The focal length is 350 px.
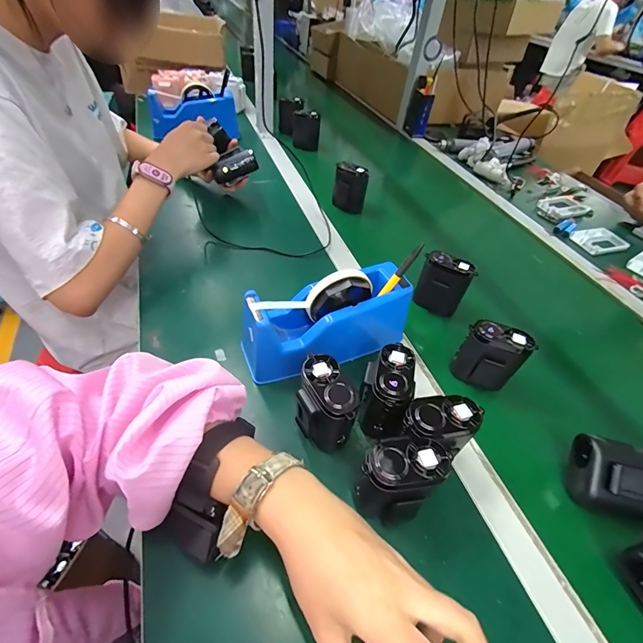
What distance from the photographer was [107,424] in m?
0.261

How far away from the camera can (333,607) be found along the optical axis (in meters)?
0.205

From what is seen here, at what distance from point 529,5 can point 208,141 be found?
39.41 inches

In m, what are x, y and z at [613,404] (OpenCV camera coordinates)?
(0.538, 0.154, 0.643)

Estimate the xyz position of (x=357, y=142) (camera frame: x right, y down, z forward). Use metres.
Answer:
(0.169, -0.834, 1.627)

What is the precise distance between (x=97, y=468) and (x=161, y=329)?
0.235 m

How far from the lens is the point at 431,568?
0.302 m

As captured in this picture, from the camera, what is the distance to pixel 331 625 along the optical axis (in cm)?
20.6

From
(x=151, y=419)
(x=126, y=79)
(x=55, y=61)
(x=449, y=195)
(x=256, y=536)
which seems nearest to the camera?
(x=151, y=419)

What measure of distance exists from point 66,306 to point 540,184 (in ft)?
3.526

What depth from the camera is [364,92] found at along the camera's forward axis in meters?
1.452

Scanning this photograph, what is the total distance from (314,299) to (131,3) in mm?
491

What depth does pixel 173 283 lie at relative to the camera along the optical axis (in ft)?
1.721

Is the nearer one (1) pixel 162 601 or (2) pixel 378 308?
(1) pixel 162 601

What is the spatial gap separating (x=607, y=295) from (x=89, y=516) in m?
0.799

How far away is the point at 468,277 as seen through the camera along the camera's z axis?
485mm

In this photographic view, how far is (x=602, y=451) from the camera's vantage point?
0.340m

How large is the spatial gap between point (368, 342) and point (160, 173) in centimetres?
37.6

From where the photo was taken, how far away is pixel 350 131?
160.6 cm

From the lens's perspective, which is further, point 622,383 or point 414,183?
point 414,183

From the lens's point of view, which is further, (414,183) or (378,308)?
(414,183)

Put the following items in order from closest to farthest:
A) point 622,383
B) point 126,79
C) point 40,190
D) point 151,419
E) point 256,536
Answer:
point 151,419
point 256,536
point 40,190
point 622,383
point 126,79

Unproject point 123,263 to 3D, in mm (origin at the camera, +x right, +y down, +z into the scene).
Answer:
(-267, -78, 471)
